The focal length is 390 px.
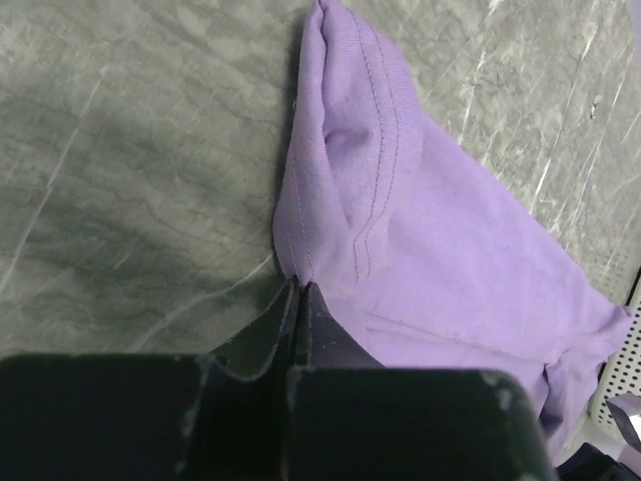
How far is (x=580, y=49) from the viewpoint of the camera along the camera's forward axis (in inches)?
11.58

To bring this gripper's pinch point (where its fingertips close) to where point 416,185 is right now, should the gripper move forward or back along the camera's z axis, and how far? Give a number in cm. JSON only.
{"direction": "forward", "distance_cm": 4.6}

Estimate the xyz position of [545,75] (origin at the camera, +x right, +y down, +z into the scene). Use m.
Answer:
(0.156, -0.115, 0.267)

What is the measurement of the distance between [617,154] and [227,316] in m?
0.454

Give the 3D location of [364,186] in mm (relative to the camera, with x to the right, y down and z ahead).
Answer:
(17, -21, 149)

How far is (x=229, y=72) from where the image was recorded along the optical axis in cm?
12.8

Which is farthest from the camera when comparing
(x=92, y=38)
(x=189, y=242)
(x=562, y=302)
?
(x=562, y=302)

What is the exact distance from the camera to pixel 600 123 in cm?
35.7

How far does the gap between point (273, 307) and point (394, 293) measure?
0.341 feet

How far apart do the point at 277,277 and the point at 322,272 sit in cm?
1.9

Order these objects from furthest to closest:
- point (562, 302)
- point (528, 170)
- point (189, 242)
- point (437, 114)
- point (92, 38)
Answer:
1. point (562, 302)
2. point (528, 170)
3. point (437, 114)
4. point (189, 242)
5. point (92, 38)

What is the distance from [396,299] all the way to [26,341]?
15.5 cm

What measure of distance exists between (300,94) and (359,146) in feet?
0.091

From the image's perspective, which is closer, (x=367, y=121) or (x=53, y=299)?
(x=53, y=299)

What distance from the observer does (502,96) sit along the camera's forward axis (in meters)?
0.238

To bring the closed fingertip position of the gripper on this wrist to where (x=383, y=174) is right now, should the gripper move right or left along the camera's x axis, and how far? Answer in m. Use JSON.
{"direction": "right", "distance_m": 0.030}

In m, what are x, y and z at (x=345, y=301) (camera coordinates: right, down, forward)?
(0.012, 0.026, 0.177)

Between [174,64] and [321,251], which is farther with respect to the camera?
[321,251]

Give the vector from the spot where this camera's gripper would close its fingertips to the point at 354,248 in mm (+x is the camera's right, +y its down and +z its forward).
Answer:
(20, -16, 12)

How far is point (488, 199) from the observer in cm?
23.8

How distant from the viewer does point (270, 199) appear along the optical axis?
0.489 feet

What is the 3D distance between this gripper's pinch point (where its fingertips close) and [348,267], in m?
0.024

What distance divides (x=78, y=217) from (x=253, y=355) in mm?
70

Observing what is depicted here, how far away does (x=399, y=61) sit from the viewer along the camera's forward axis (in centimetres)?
14.5

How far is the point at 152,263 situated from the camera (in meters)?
0.126

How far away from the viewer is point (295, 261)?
0.149 meters

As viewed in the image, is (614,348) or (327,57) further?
(614,348)
